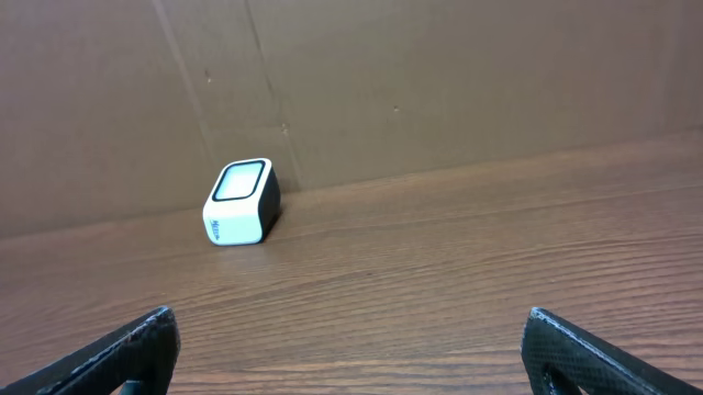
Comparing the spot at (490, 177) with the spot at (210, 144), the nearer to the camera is the spot at (490, 177).
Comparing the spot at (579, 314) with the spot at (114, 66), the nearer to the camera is the spot at (579, 314).
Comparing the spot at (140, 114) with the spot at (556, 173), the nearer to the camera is the spot at (556, 173).
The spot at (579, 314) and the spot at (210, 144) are 59.2 centimeters apart.
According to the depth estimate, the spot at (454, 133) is 59.1 centimeters from the camera.
